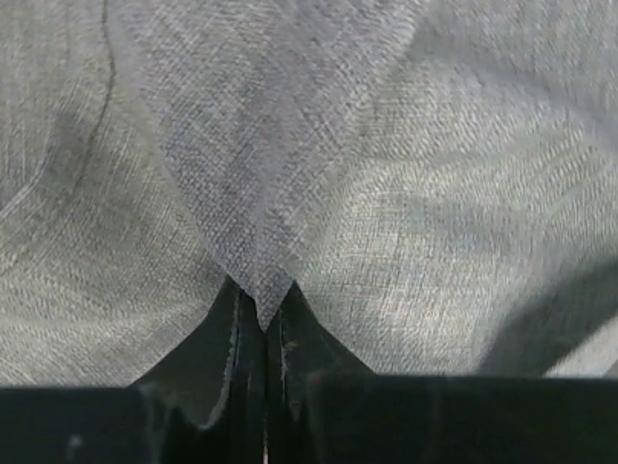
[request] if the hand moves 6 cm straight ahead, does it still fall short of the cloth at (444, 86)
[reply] no
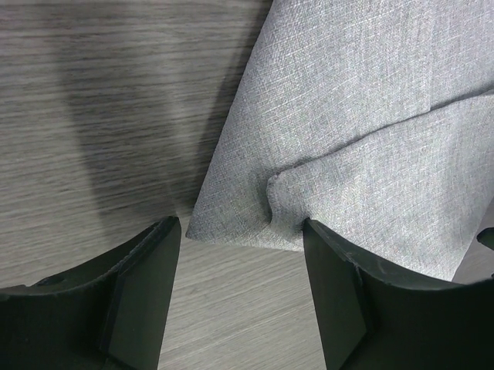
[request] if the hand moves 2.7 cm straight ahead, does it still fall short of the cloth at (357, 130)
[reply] yes
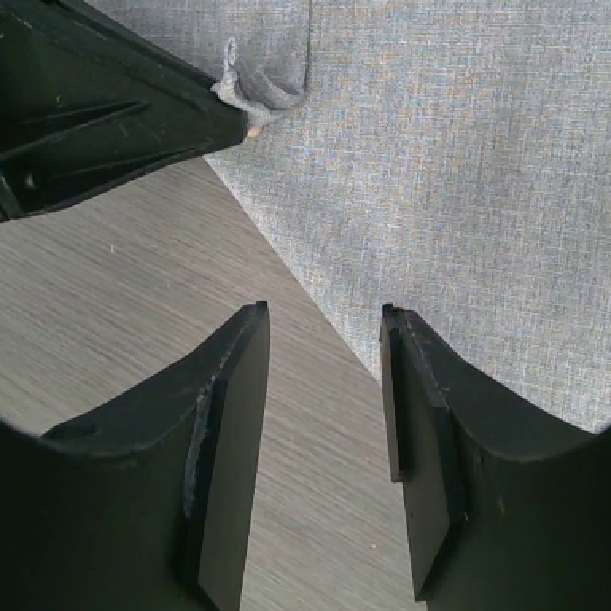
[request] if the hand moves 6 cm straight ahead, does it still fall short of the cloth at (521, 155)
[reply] yes
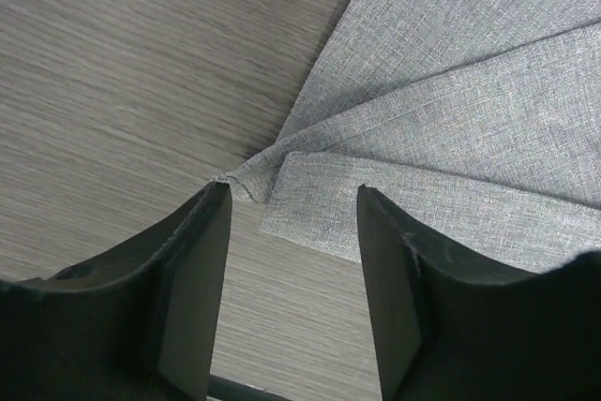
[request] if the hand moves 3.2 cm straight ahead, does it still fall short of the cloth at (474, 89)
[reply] yes
